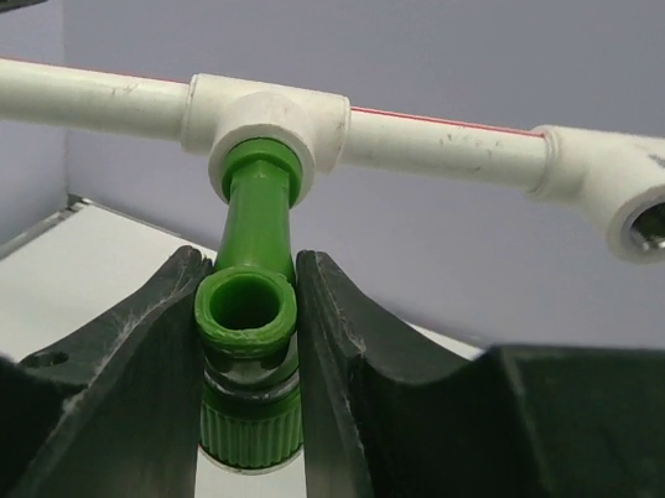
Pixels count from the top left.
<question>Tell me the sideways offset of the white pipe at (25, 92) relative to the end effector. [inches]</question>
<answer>left 3.5</answer>
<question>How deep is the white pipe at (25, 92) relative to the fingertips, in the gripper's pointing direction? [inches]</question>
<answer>3.2</answer>
